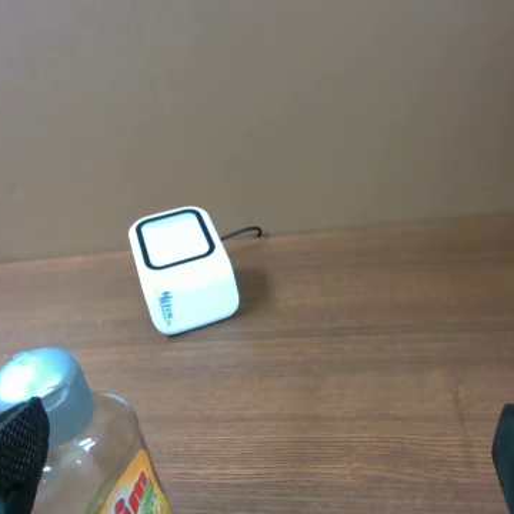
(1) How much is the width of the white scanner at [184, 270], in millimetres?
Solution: 89 mm
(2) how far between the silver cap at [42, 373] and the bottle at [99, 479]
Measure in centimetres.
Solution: 4.5 cm
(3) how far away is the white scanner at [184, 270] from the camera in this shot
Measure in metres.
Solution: 0.451 m
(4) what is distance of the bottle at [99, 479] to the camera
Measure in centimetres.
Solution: 16.9 cm
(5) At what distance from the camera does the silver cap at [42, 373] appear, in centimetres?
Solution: 16.0 cm
